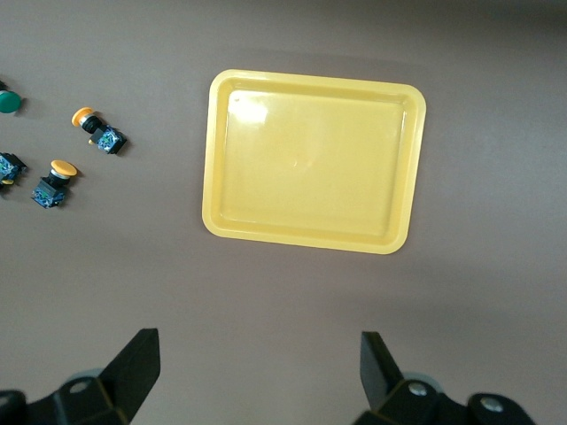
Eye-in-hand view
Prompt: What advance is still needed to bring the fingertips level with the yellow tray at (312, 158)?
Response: 41.7 cm forward.

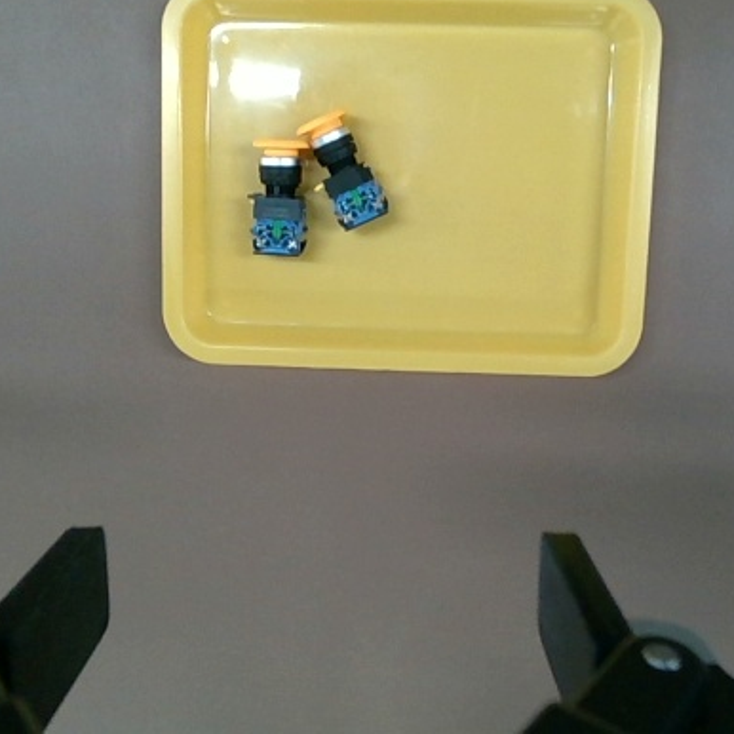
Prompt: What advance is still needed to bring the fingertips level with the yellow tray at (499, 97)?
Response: 37.5 cm forward.

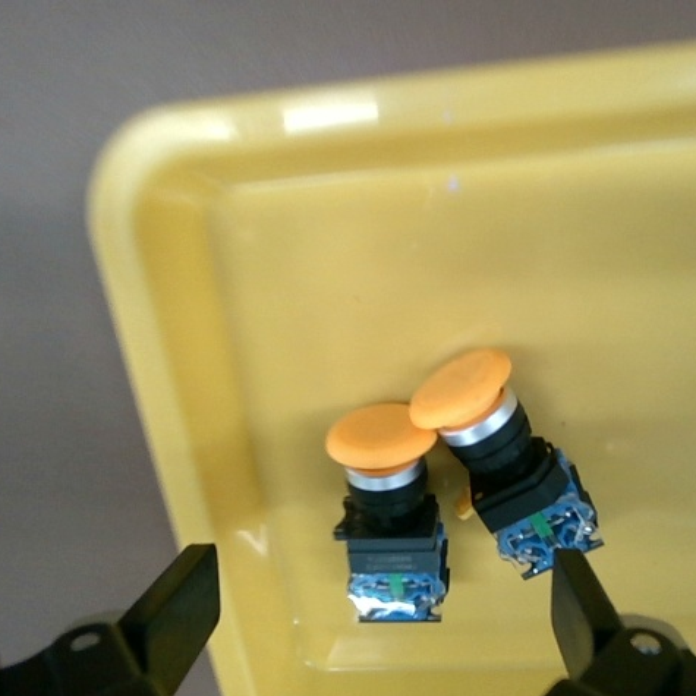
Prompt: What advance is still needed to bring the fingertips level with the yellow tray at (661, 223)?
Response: 3.9 cm forward.

